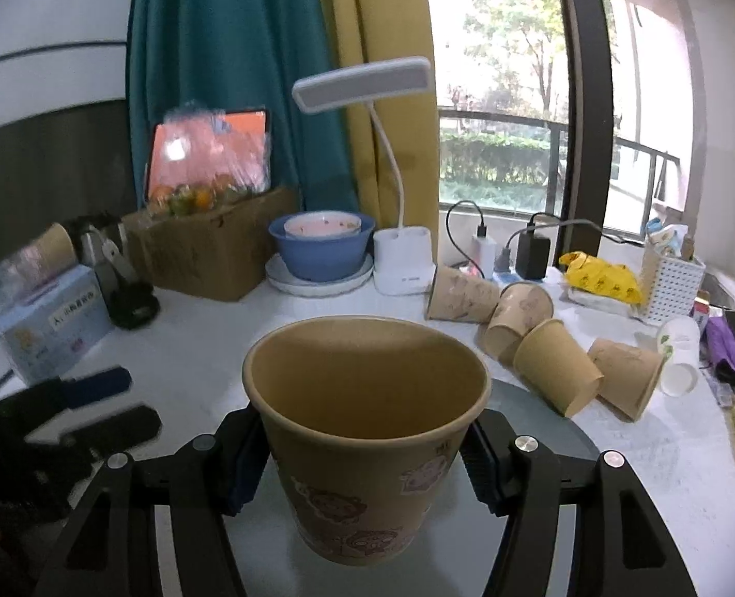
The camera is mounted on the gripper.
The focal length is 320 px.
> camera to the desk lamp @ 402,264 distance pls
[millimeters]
The desk lamp @ 402,264 sits about 488 mm away.
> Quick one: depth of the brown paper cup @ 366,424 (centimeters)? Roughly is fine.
It's 13 cm away.
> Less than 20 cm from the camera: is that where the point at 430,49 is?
no
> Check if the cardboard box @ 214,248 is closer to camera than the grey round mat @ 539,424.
no
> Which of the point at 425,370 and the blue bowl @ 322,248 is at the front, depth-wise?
Looks like the point at 425,370.
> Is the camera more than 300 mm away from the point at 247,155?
yes
